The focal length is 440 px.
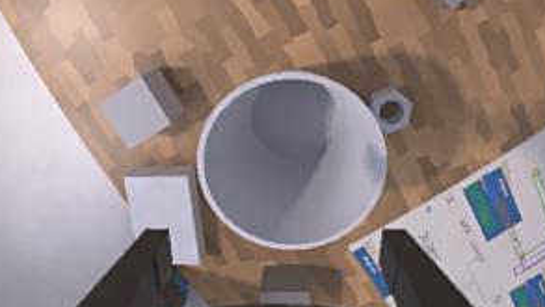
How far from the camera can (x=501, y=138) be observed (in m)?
0.29

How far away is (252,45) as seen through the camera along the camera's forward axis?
284 millimetres

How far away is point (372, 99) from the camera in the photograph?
282 mm

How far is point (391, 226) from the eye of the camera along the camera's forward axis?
0.32m

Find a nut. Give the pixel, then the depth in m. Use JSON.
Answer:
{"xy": [398, 116], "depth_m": 0.288}

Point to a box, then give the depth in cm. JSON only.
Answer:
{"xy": [168, 205], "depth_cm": 30.5}

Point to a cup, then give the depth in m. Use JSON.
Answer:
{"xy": [292, 160], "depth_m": 0.302}

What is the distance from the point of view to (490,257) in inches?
12.97

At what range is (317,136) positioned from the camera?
0.981ft

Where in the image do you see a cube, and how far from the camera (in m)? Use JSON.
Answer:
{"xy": [142, 108], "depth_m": 0.267}
